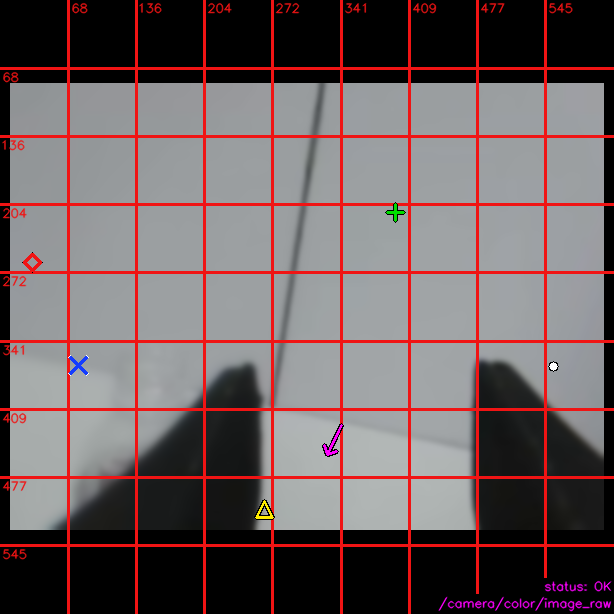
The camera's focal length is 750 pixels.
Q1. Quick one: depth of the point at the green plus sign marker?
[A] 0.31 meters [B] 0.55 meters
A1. B

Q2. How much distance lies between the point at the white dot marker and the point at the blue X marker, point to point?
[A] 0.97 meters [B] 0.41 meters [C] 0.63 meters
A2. B

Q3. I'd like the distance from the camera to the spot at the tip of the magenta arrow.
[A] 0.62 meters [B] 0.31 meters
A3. A

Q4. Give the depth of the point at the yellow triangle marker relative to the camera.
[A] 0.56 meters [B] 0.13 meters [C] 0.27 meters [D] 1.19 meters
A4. A

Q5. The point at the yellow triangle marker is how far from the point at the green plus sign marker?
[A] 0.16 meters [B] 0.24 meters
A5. B

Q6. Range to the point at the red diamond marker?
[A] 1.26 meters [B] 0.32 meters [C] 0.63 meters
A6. C

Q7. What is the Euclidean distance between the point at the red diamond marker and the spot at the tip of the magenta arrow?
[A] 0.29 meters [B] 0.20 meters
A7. A

